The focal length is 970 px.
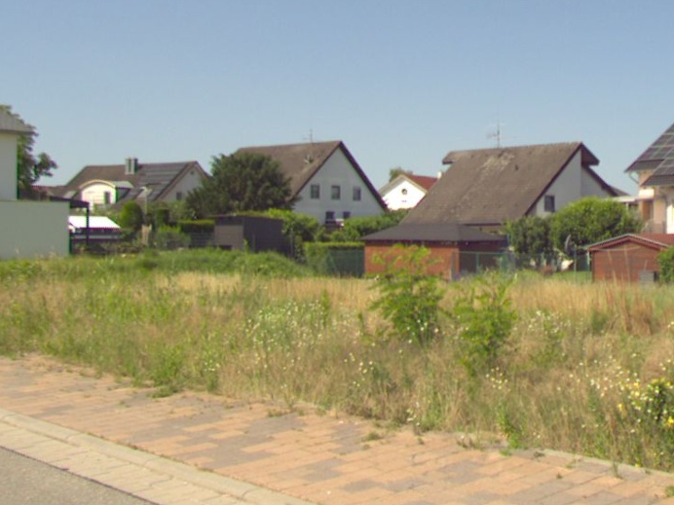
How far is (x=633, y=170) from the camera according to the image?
61.7 meters

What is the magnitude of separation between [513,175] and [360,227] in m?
13.1

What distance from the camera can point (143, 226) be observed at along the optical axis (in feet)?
231

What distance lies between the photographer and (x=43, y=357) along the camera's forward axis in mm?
10610

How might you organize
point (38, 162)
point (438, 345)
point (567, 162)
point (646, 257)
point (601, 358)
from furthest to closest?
point (38, 162)
point (567, 162)
point (646, 257)
point (601, 358)
point (438, 345)

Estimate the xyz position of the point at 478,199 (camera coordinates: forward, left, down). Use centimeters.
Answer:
(7167, -1066, -385)

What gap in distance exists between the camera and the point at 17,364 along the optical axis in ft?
33.9

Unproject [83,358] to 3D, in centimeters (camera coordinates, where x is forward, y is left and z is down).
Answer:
(1001, 246, 100)

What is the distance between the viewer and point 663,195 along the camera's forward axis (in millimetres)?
58391

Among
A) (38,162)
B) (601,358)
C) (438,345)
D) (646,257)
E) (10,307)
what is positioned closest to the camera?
(438,345)

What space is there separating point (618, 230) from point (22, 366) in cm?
3499

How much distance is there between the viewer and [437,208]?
7385cm

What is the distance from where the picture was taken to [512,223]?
6601 cm

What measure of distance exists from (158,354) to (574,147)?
206 ft

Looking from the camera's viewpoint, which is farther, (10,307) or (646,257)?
(646,257)

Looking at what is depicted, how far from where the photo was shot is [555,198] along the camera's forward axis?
6844cm

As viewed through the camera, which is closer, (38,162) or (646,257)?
(646,257)

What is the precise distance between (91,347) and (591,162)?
213ft

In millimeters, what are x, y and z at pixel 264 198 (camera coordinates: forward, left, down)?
(74069, 5196, -4076)

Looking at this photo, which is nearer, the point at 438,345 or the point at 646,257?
the point at 438,345

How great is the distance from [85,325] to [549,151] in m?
63.2

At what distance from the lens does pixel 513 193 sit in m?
69.4

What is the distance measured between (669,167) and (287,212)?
2970 cm
